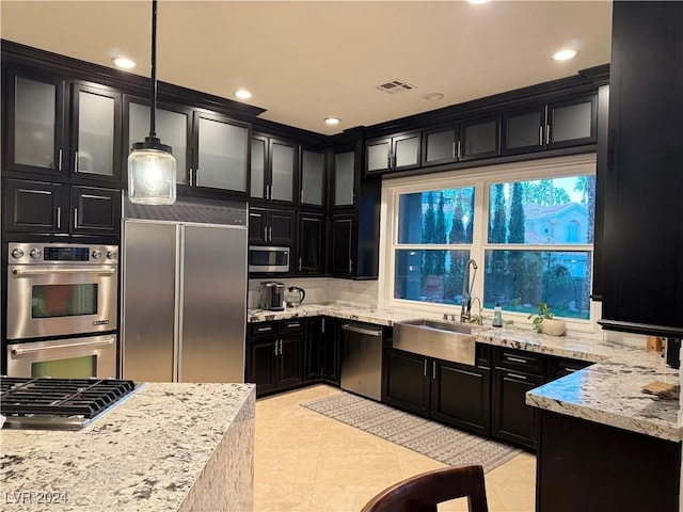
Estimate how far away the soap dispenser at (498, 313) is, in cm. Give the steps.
Edges: (497, 302), (497, 327)
Actual size ~ 22.1 cm
Size in the image = 327 - 302 = 25 px
Focal length ~ 440 px
Distance from the camera = focal length * actual size / size in the image = 440 * 22.1 / 25 = 389.0 cm
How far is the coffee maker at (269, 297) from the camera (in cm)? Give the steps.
Edges: (271, 281), (271, 310)
Actual size ~ 31.2 cm
Size in the image = 310 - 281 = 29 px
Distance from the camera = focal length * actual size / size in the image = 440 * 31.2 / 29 = 473.4 cm
